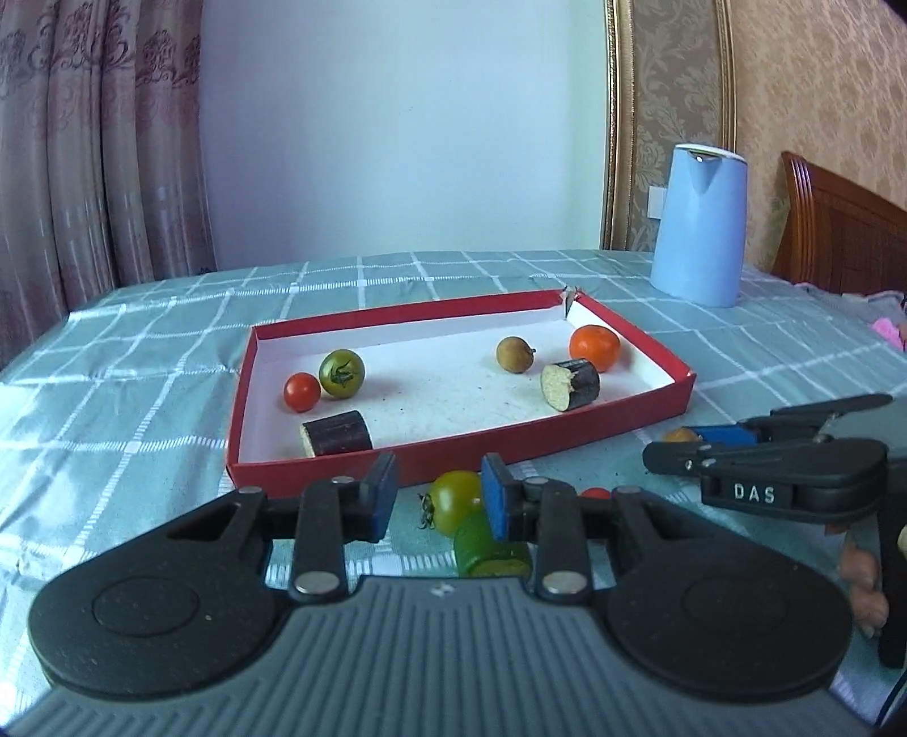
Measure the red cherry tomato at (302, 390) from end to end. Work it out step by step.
True size ≈ 2.8 cm
Endpoints: (302, 372), (302, 412)
Size in the image = 412 - 372 = 40 px
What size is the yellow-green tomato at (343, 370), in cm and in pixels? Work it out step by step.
True size ≈ 3.5 cm
Endpoints: (328, 393), (355, 353)
Size in the image = sqrt((355 - 328)^2 + (393 - 353)^2) = 48 px
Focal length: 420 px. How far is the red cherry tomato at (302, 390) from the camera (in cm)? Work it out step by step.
Depth = focal length * true size / size in the image = 420 * 2.8 / 40 = 29.4 cm
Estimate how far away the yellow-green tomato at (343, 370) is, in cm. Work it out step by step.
Depth = focal length * true size / size in the image = 420 * 3.5 / 48 = 30.6 cm
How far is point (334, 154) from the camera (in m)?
1.119
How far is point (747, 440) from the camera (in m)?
0.191
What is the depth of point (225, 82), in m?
0.993
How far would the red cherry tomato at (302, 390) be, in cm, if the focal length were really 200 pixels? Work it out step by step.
Depth = focal length * true size / size in the image = 200 * 2.8 / 40 = 14.0 cm
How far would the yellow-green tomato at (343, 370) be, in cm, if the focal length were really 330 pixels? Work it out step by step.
Depth = focal length * true size / size in the image = 330 * 3.5 / 48 = 24.1 cm
